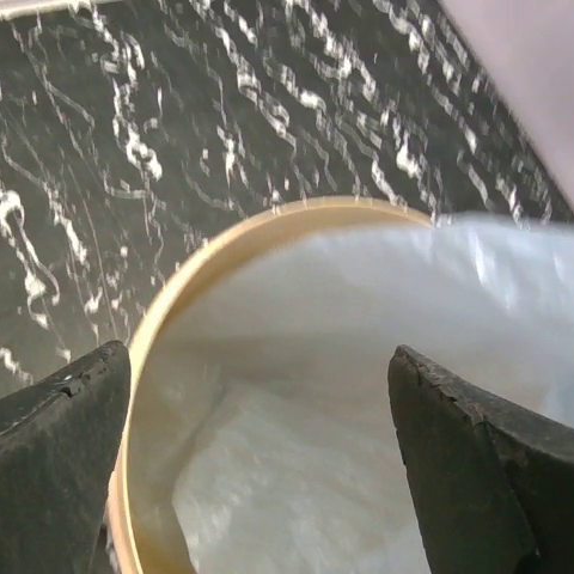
Does the tan bin at column 311, row 215 lie left or right of the jaws? Tell me briefly.
Right, judging by the image.

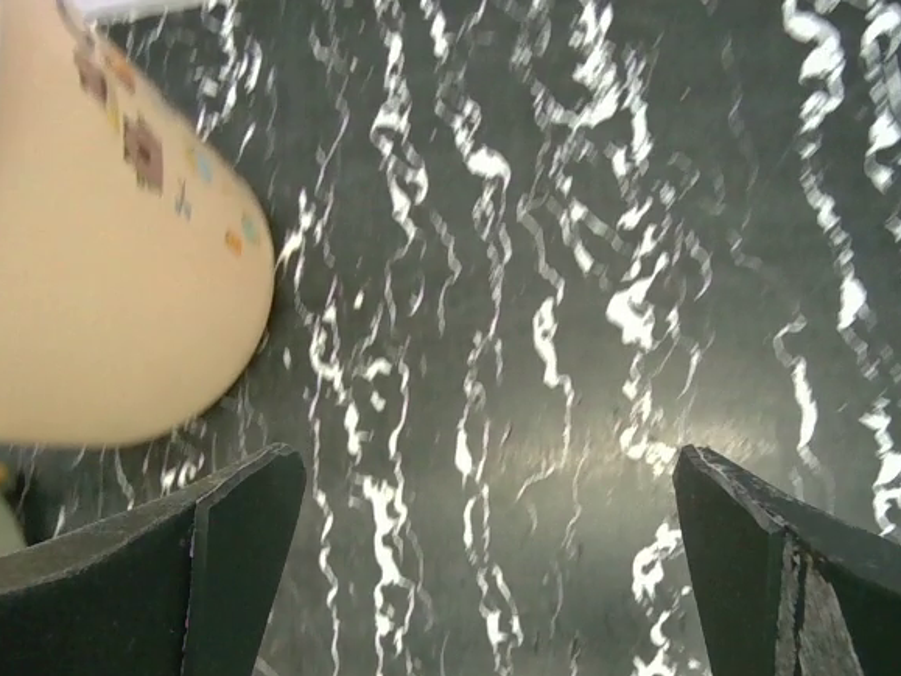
Does the tan bin at column 66, row 253 lie left or right of the jaws? Tell me briefly.
Left, judging by the image.

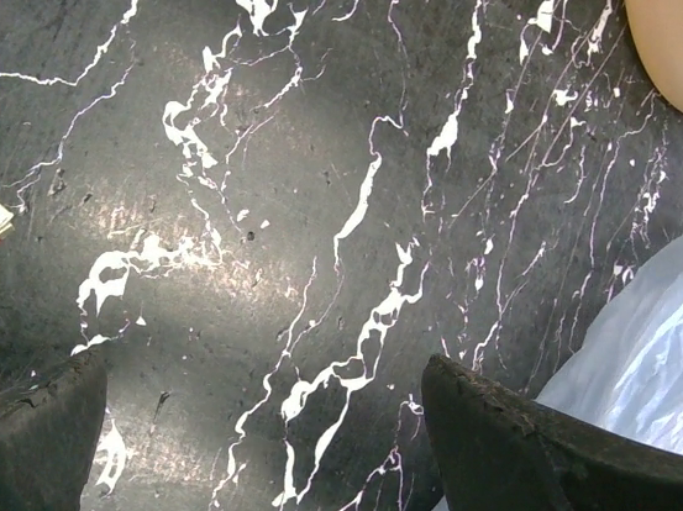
Does the trash bag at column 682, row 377 lie left or right of the jaws? Tell me briefly.
Right, judging by the image.

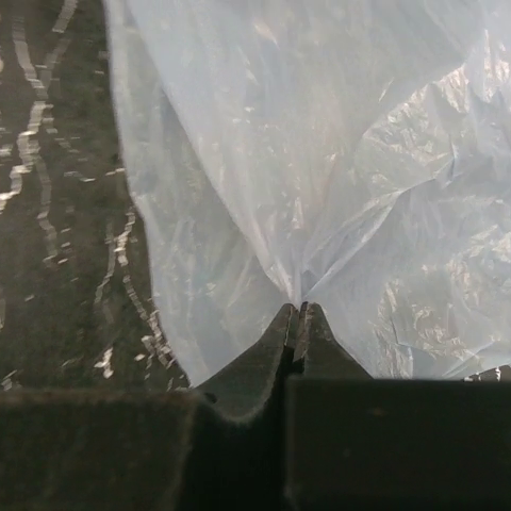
Does the trash bag at column 474, row 170 lie left or right of the jaws? Tell me briefly.
Right, judging by the image.

